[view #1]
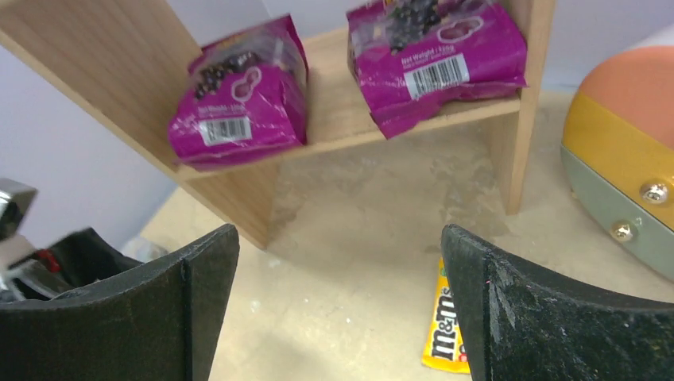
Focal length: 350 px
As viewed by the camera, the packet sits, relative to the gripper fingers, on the right.
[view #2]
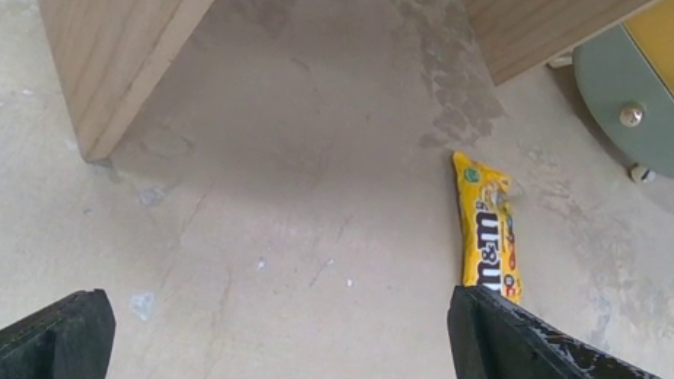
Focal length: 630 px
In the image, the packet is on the right.
